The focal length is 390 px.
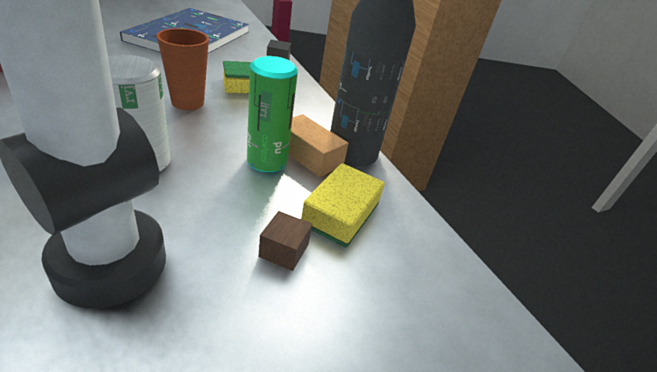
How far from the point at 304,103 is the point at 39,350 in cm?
48.6

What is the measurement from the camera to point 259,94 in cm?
43.0

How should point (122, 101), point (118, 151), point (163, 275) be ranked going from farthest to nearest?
point (122, 101)
point (163, 275)
point (118, 151)

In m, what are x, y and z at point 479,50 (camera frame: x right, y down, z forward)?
(0.589, -0.525, 1.519)

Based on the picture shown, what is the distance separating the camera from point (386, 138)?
1.693m

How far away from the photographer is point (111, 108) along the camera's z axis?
255mm

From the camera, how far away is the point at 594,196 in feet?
7.117

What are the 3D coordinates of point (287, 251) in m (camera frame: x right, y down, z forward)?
(-0.038, 0.062, 0.370)

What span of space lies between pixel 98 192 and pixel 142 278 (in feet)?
0.311

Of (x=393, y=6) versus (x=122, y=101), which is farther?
(x=393, y=6)

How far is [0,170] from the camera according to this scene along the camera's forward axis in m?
0.426

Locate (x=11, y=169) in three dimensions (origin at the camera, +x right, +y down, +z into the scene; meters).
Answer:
(-0.212, -0.011, 0.262)

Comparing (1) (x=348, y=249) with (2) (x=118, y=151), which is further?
(1) (x=348, y=249)

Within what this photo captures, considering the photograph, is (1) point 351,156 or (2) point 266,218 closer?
(2) point 266,218

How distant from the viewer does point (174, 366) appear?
0.296m

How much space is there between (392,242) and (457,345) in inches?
4.93

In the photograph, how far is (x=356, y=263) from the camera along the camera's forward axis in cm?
40.4

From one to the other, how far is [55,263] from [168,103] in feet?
1.116

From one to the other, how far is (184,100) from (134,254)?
0.310m

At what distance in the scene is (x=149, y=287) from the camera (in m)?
0.339

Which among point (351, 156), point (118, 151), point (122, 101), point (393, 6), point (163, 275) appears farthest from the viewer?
point (351, 156)

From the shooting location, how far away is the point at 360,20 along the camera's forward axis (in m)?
0.434

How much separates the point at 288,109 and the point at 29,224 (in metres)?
0.282
